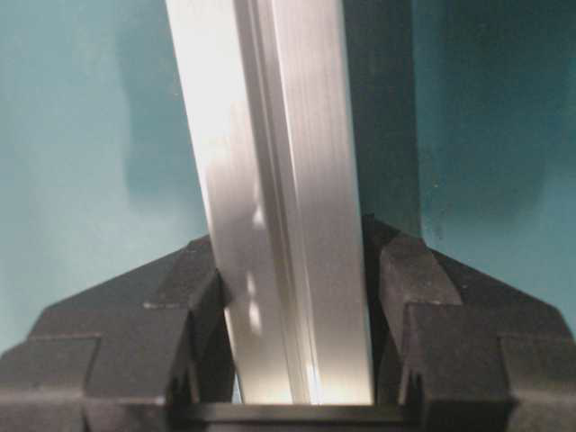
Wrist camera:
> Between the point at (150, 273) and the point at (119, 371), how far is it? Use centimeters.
Straight line: 3.2 cm.
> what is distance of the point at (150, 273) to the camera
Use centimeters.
Close to 10.6 cm.
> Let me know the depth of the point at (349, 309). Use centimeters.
The depth is 11.6 cm.
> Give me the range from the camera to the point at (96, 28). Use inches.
Maybe 5.9 in.
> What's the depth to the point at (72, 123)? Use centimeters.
15.8 cm.
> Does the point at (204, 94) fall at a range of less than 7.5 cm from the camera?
No
